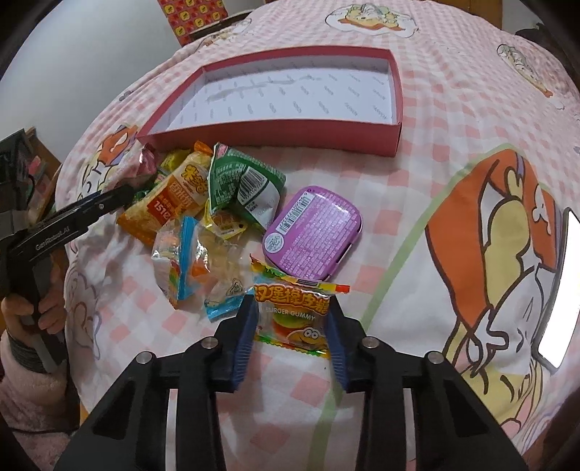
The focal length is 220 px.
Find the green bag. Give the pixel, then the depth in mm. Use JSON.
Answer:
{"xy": [243, 185], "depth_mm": 131}

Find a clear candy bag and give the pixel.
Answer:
(185, 257)

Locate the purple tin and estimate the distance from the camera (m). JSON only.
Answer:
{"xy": [314, 236], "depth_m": 0.129}

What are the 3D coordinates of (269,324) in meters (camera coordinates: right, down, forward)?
(-0.011, 0.043, 0.112)

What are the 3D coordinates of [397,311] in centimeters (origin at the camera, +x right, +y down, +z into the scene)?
(6.0, 3.8, 11.0)

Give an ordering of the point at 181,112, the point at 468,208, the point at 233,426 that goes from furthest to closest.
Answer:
the point at 181,112, the point at 468,208, the point at 233,426

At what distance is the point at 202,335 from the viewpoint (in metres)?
0.125

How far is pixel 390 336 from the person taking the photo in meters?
0.106

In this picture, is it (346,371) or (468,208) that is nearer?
(346,371)

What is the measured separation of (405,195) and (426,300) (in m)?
0.070

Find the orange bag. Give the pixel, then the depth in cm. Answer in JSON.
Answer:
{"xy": [174, 199], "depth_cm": 15.3}

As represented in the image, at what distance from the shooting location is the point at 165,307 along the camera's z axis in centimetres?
14.1

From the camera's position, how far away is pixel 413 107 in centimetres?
16.6

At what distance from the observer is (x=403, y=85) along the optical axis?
185 millimetres

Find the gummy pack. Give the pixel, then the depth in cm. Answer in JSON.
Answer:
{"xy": [294, 315], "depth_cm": 10.7}

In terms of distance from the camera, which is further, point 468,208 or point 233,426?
point 468,208

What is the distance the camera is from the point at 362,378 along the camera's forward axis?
0.201 feet

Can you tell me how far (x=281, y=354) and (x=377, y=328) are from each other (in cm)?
5.4

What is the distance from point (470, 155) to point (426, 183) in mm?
58

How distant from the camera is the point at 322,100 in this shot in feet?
0.621

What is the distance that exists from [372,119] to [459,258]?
13.7 centimetres

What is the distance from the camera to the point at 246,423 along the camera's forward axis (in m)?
0.091
